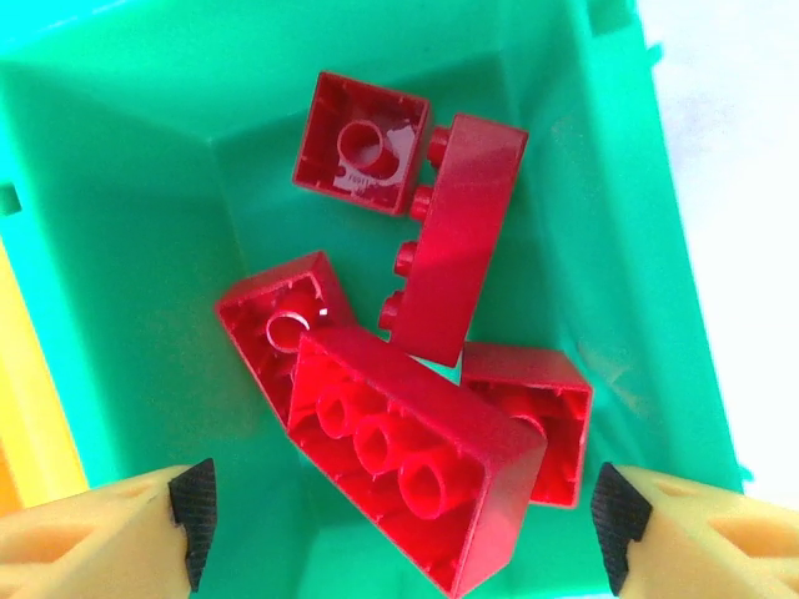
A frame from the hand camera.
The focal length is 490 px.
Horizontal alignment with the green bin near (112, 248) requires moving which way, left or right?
left
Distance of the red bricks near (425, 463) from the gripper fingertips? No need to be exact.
10 mm
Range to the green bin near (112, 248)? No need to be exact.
115 mm
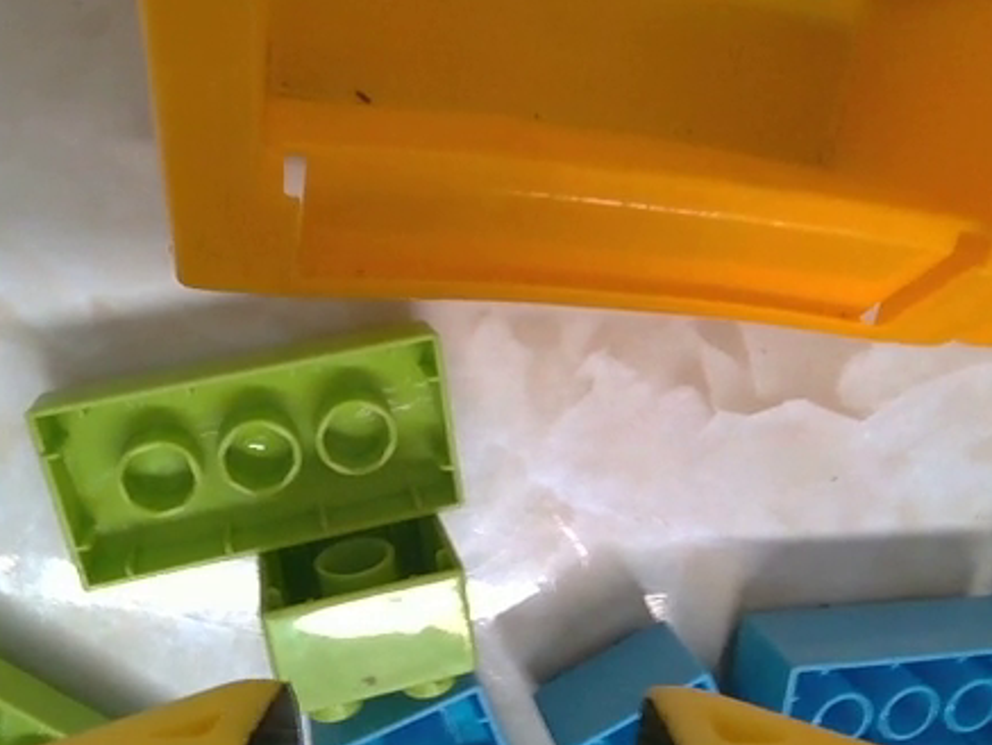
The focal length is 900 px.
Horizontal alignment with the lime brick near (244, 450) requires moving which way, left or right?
left
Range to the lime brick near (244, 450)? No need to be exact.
145 mm
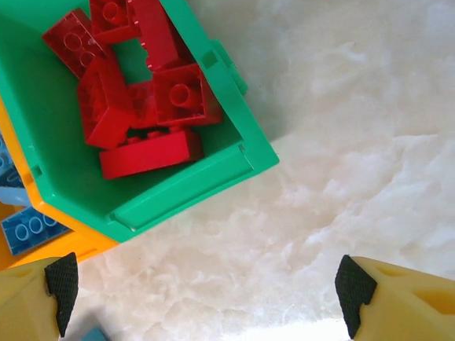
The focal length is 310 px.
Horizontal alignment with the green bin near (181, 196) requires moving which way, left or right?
left
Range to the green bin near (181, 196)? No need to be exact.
189 mm
